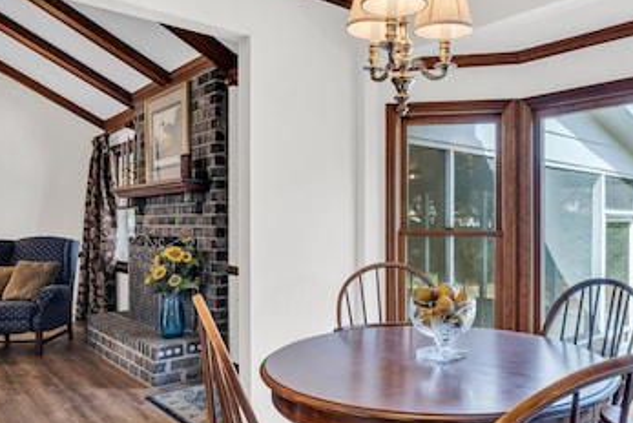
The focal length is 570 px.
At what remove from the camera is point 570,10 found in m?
2.52

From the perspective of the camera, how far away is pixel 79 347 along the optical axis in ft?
19.3

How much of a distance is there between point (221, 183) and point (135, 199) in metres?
1.89

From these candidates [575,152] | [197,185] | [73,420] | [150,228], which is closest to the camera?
[575,152]

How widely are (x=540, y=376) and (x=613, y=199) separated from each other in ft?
6.09

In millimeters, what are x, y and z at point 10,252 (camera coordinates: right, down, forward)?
(-3180, 442, 6597)

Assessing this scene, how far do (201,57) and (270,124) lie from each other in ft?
6.03

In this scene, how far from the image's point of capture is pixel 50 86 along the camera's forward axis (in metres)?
7.13

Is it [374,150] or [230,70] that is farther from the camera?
[230,70]

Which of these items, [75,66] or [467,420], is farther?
[75,66]

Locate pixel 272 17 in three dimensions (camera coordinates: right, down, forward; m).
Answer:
(-0.22, -1.07, 3.27)

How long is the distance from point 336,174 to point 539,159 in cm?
121

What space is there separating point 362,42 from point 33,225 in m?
5.34

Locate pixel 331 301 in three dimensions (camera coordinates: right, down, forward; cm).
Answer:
(10, 54, 344)

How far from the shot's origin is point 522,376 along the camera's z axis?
1.65 meters

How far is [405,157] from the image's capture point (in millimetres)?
3595

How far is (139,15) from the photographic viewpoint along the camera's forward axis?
2941 millimetres

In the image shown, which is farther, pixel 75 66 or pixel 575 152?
pixel 75 66

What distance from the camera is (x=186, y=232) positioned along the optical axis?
513cm

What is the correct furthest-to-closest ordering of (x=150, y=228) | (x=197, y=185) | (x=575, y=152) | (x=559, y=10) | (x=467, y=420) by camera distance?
(x=150, y=228), (x=197, y=185), (x=575, y=152), (x=559, y=10), (x=467, y=420)

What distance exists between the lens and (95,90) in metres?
6.59

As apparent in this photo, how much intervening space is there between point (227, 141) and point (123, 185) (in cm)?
233

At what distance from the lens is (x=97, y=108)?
7169mm
